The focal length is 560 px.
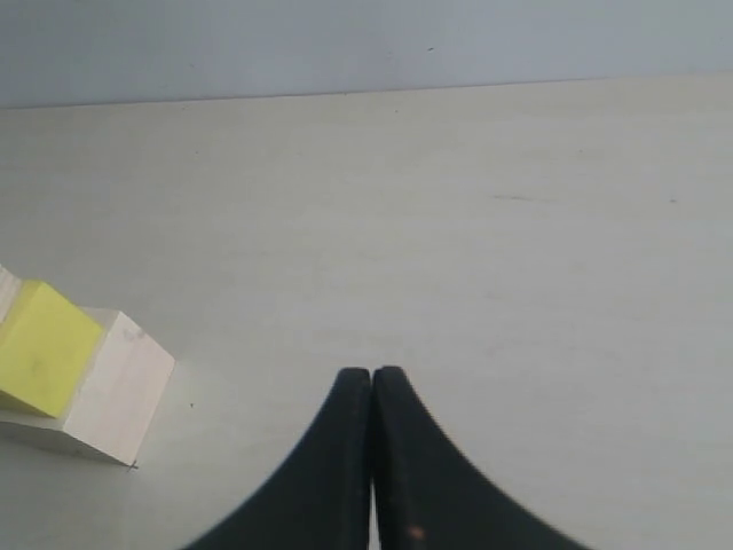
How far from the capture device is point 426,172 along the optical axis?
0.504m

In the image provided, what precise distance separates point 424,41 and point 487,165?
0.134m

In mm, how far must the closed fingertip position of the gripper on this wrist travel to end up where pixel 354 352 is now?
298

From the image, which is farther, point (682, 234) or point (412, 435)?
point (682, 234)

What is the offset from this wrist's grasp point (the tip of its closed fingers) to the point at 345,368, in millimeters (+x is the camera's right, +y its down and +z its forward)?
(-5, -10, -6)

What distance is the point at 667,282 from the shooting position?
1.309 feet

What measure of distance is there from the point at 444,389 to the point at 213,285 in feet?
0.704

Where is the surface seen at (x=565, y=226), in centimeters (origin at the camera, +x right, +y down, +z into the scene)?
(15.6, -2.1, 44.2)

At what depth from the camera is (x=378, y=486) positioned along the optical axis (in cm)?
10.1

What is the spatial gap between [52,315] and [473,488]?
32.0 centimetres

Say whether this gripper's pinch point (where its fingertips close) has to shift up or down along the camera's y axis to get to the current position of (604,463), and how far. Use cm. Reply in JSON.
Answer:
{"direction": "down", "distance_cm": 9.2}

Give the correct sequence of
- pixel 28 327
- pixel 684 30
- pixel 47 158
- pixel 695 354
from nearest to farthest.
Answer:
pixel 28 327 < pixel 695 354 < pixel 684 30 < pixel 47 158

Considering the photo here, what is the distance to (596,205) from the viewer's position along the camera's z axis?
0.447m

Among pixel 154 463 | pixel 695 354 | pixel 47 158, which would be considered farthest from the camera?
pixel 47 158

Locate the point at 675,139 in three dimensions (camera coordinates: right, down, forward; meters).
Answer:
(0.256, -0.094, 0.470)

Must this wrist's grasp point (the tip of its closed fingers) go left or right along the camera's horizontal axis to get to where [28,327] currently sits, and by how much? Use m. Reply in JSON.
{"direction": "left", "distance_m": 0.187}

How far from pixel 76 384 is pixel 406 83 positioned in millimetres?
398

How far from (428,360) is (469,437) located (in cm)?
5.9

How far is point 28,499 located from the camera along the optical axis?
0.401 metres

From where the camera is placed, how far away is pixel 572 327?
15.50 inches

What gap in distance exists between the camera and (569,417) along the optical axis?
35.9 centimetres

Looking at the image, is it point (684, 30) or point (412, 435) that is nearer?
point (412, 435)

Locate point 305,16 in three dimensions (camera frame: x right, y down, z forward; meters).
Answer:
(-0.055, -0.218, 0.525)

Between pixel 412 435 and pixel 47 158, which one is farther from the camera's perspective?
pixel 47 158

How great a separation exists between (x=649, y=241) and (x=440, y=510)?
40.7 centimetres

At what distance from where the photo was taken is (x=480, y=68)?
53.8 centimetres

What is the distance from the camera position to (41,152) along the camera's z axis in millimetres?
635
